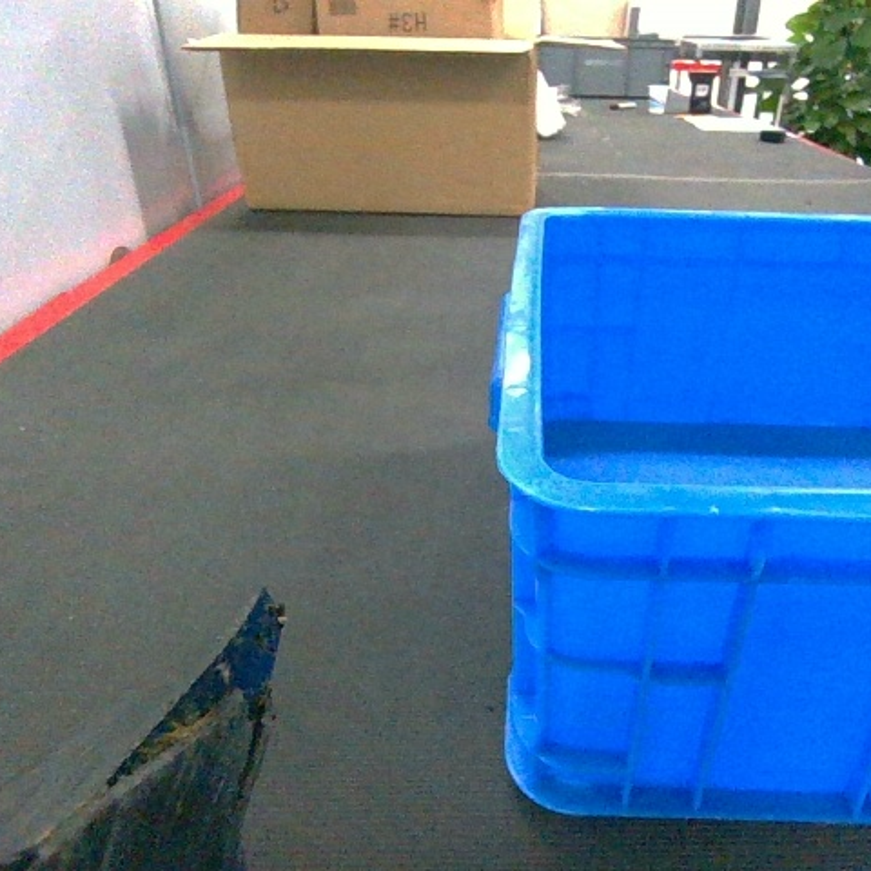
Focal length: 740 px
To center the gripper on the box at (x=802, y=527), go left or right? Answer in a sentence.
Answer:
Measured against the claw, the box at (x=802, y=527) lies right.
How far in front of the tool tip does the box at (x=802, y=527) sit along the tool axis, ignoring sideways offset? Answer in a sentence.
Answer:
The remaining forward travel before the fingers are even with the box at (x=802, y=527) is 0.100 m.
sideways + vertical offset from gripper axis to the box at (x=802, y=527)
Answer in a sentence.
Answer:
The sideways and vertical offset from the gripper's axis to the box at (x=802, y=527) is 0.072 m to the right and 0.059 m down.
